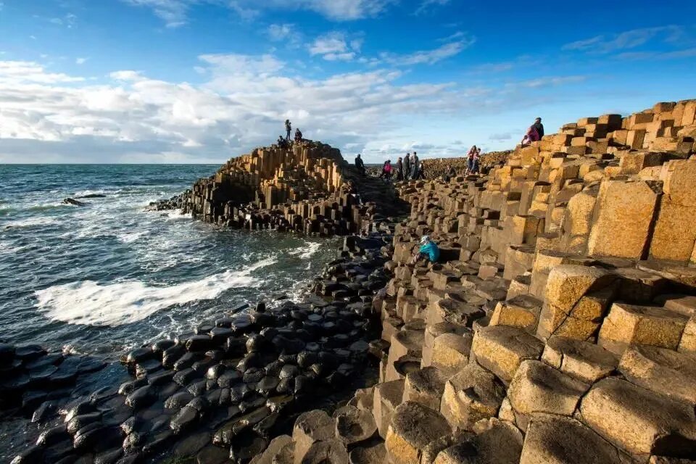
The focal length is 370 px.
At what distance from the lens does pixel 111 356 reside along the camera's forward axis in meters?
8.29

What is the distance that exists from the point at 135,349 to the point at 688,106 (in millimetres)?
13557

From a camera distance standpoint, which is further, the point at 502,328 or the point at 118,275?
the point at 118,275

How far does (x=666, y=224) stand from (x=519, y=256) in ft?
7.30

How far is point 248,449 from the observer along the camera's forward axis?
5.50 metres

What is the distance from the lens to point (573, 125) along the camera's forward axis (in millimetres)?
11617

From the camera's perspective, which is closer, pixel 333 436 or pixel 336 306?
pixel 333 436

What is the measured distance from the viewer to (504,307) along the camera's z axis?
13.2 ft

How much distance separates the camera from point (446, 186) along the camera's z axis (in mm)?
19172

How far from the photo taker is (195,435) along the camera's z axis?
5.78 metres

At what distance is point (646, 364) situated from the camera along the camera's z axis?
2809 millimetres

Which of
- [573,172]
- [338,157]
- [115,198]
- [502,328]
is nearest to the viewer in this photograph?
[502,328]

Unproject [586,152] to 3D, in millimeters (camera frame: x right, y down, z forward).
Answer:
(6144, -2042, 9516)

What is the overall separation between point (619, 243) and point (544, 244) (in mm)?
1370

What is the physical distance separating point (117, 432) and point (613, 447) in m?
6.57

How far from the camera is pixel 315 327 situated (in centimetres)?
891

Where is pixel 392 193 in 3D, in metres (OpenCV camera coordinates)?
(3.43, -2.98, 28.47)

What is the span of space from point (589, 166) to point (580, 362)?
212 inches

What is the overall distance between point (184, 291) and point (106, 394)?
5791mm

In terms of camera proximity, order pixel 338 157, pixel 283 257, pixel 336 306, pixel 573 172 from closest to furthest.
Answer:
1. pixel 573 172
2. pixel 336 306
3. pixel 283 257
4. pixel 338 157

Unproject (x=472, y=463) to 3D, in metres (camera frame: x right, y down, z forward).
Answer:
(0.93, 1.74, 2.78)

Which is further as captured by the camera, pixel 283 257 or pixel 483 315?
pixel 283 257

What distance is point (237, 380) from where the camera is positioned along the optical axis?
695 cm
